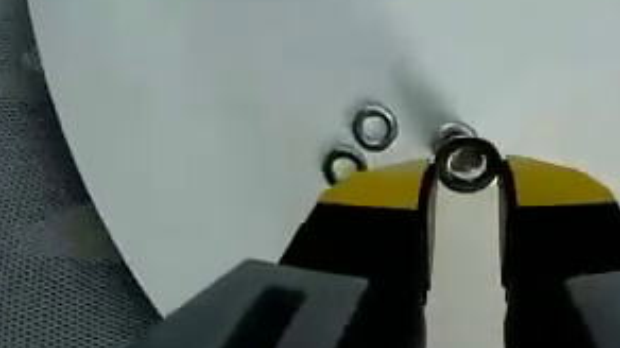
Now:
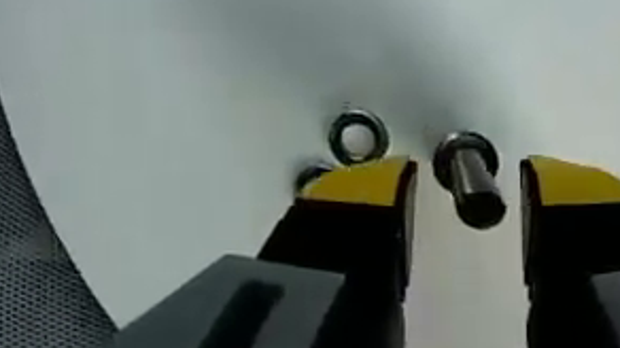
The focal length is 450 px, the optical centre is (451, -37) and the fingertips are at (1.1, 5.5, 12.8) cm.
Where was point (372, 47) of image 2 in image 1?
[387, 57]
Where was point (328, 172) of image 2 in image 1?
[350, 159]
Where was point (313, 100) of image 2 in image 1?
[339, 96]
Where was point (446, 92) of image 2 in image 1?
[446, 93]
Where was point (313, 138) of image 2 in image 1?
[337, 124]
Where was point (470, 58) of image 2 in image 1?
[462, 69]
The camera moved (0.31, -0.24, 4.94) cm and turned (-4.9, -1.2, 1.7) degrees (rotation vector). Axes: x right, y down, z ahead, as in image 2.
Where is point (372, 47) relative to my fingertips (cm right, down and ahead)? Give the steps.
Same point in image 1: (387, 57)
Lens distortion: small
Without the rotation = (387, 57) rotated by (4.9, 1.2, -1.7) degrees = (400, 19)
Shift in x = 400 - 372 = 28 px
Pixels from centre = 400 - 451 = -51 px
Depth = (focal length * move right - pixels from centre * move ahead) / shift = (450 * 0.31 - (-51) * 4.94) / 28 = (139.5 - (-251.94)) / 28 = 391.44 / 28 = 14.0 cm
Right of the camera = (x - centre x) * depth / focal length = (372 - 451) * 14.0 / 450 = -2.5 cm
Down from the camera = (y - centre y) * depth / focal length = (47 - (-37)) * 14.0 / 450 = 2.6 cm
Offset = (right, down, depth) - fingertips = (-2.5, 2.6, 14.0) - (1.1, 5.5, 12.8) = (-3.6, -2.9, 1.2) cm
If I closed now, would that point be between the fingertips? no
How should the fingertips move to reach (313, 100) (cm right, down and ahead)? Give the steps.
Same point in image 1: (339, 96)
Lens distortion: large, but it mostly cancels out here
Without the rotation = (339, 96) rotated by (4.9, 1.2, -1.7) degrees = (355, 58)
Shift in x = 355 - 313 = 42 px
Pixels from centre = 355 - 451 = -96 px
Depth = (focal length * move right - pixels from centre * move ahead) / shift = (450 * 0.31 - (-96) * 4.94) / 42 = (139.5 - (-474.24)) / 42 = 613.74 / 42 = 14.6 cm
Right of the camera ~ -4.8 cm
Down from the camera ~ 4.8 cm
Offset = (right, down, depth) - fingertips = (-4.8, 4.8, 14.6) - (1.1, 5.5, 12.8) = (-5.9, -0.7, 1.8) cm
If I closed now, would that point be between the fingertips? no
